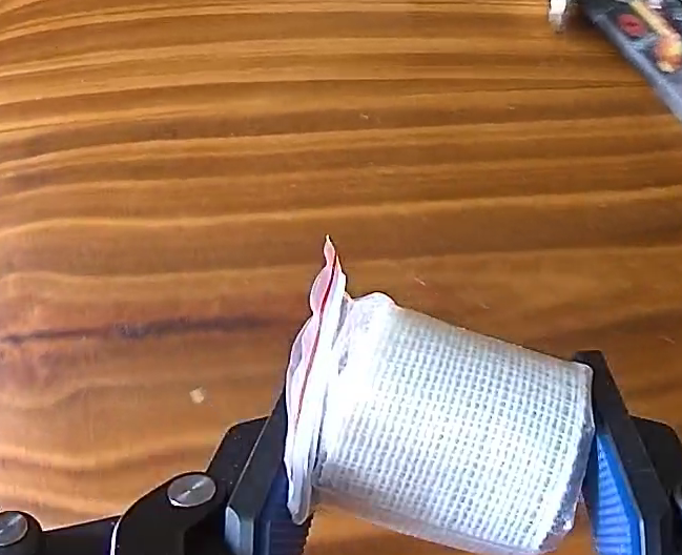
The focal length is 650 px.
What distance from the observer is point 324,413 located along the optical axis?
95 millimetres

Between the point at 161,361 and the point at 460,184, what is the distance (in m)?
0.10

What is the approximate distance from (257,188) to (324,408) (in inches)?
4.34

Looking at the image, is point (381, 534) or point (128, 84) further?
point (128, 84)

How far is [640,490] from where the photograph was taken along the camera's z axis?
7.6 cm

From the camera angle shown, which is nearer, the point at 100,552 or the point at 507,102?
the point at 100,552

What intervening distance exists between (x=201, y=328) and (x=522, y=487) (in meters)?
0.11

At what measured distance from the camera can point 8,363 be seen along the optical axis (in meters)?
0.18

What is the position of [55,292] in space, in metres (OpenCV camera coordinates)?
(-0.090, 0.007, 0.189)

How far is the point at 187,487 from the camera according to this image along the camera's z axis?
85 mm

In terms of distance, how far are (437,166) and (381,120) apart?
24 millimetres

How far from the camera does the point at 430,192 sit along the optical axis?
188mm

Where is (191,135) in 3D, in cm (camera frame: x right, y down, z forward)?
(-4.9, -4.4, 20.1)

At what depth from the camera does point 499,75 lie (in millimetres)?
199

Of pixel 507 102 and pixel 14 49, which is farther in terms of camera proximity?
pixel 14 49

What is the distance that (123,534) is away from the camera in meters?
0.07

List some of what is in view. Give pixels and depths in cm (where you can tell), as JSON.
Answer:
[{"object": "dark packet", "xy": [672, 70], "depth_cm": 19.0}, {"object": "desk", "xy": [123, 48], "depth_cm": 21.5}, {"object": "white mesh roll", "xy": [455, 442]}]

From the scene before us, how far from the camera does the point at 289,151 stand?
196mm
